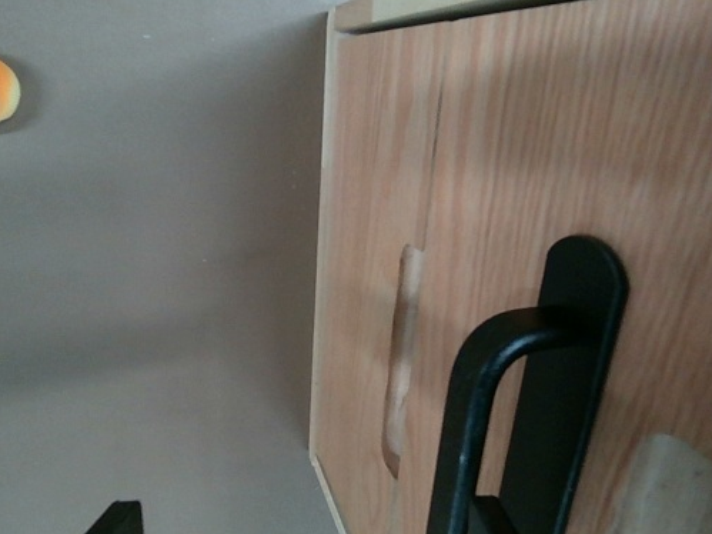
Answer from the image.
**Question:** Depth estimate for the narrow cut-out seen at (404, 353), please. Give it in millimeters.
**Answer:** 265mm.

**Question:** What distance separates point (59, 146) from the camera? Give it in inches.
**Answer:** Roughly 12.9in from the viewpoint.

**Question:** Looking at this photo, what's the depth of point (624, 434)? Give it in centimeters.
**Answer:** Maybe 13.5cm.

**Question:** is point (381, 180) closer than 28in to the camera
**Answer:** Yes.

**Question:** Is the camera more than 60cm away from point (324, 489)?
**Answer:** No.

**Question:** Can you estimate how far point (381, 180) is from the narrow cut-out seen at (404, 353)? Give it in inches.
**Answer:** Somewhere around 3.5in.

